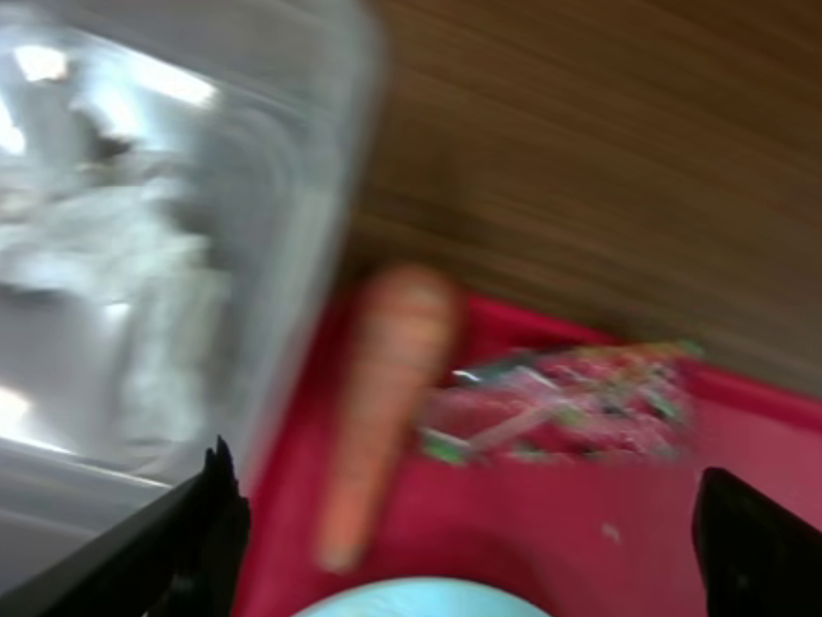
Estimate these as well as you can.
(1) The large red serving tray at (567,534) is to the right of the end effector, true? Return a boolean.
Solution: True
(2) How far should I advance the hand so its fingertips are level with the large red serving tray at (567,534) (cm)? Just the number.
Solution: 12.7
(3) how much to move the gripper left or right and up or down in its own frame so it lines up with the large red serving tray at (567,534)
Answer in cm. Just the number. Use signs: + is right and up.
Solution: (4.5, -15.1)
